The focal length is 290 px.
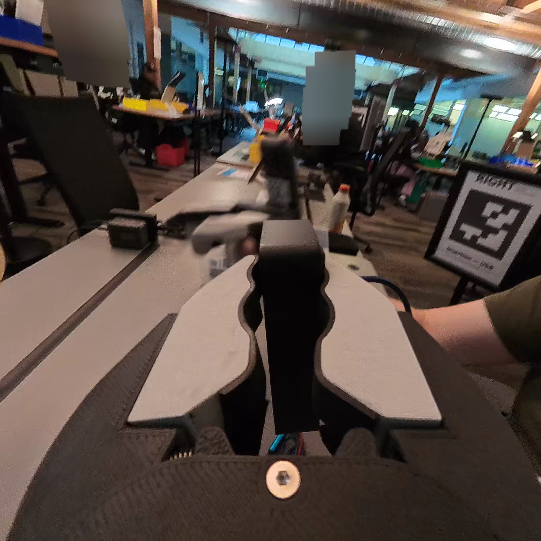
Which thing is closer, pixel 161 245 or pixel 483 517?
pixel 483 517

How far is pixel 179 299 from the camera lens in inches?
22.24

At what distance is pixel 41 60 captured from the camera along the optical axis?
192.3 centimetres

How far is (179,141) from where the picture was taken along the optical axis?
185.55 inches

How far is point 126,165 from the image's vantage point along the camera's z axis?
13.892 ft

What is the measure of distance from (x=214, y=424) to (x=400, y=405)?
43 mm

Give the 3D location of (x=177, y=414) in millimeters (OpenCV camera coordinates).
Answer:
(-20, 32, 65)

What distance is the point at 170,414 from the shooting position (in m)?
0.065

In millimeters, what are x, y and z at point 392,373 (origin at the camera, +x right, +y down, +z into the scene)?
(32, 27, 70)

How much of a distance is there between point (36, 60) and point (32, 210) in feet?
3.728

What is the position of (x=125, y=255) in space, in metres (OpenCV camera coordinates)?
(-0.327, -0.031, 0.685)

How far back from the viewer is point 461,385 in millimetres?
66

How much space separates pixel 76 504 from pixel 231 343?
43 millimetres

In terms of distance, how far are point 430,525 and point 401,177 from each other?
4.824m

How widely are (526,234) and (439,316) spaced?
1.449ft

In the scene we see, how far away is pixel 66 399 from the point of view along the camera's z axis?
361 millimetres

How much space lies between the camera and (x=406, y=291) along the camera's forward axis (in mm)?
2173

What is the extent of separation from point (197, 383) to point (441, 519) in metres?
0.055

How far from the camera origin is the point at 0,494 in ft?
0.892
